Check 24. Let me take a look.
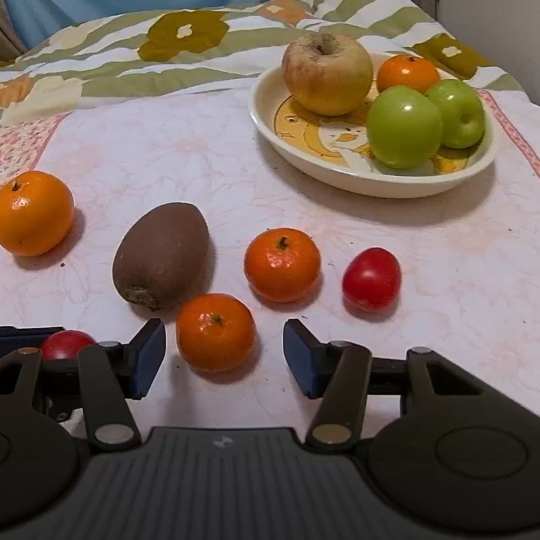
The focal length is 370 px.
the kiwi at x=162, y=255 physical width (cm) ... 6.1
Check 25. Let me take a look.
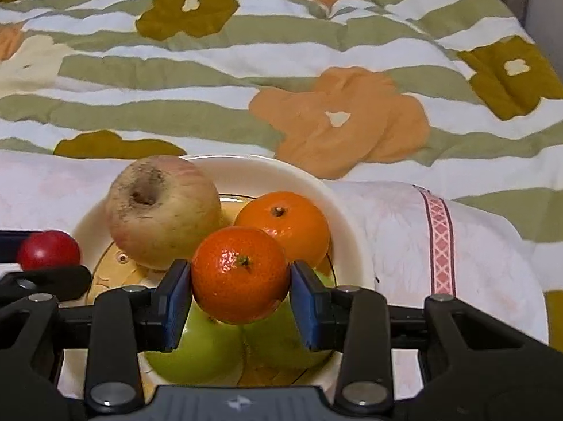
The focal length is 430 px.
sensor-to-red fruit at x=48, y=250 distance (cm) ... 19.5
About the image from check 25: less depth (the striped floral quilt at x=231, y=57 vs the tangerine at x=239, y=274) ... tangerine
